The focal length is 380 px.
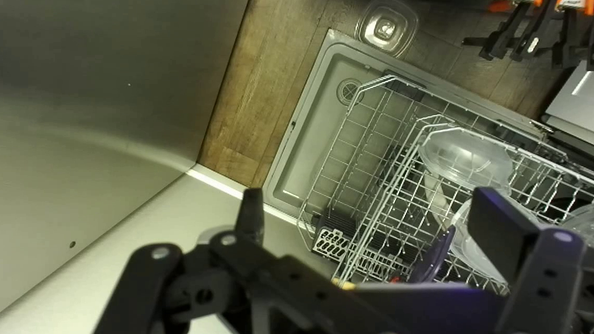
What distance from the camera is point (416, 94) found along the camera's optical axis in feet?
3.563

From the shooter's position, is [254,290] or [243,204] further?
[243,204]

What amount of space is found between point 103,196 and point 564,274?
931 millimetres

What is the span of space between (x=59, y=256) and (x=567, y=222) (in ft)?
3.384

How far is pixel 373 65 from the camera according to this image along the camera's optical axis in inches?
43.87

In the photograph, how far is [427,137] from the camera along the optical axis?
2.196 feet

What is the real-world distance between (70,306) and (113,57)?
1.719 ft

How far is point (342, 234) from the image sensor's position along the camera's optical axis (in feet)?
3.626

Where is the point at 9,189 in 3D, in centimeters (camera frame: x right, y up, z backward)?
(-43.6, -3.4, -58.3)

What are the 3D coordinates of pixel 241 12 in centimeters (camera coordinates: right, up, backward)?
(-18.7, 51.8, -128.5)

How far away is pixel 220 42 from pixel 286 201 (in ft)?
1.831

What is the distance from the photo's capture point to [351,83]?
45.77 inches

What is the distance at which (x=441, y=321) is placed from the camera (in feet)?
0.282

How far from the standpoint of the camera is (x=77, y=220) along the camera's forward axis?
81.1cm

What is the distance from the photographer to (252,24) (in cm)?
137.2

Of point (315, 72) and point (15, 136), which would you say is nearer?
point (15, 136)

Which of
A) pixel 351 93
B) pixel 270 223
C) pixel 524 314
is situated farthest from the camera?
pixel 270 223
